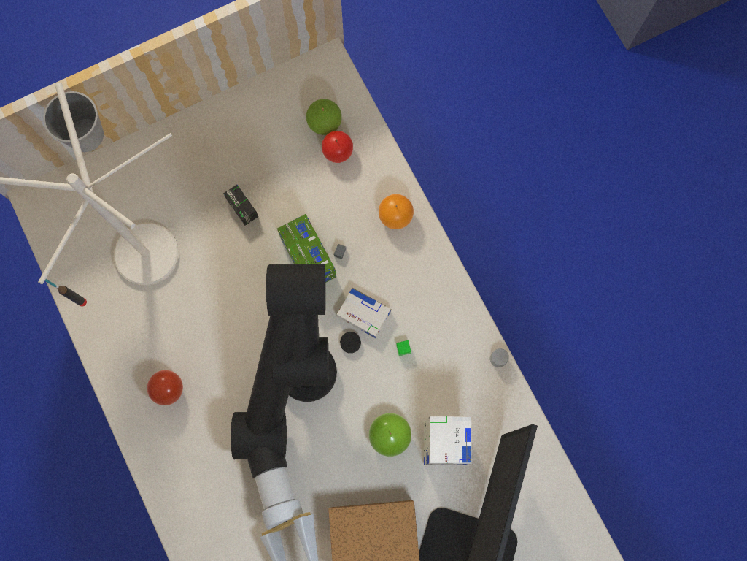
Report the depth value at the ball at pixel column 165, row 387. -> Approximately 1.69 metres.
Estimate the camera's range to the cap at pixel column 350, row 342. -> Approximately 1.76 metres.
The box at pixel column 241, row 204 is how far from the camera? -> Approximately 1.79 metres.
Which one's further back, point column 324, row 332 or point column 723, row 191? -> Point column 723, row 191.
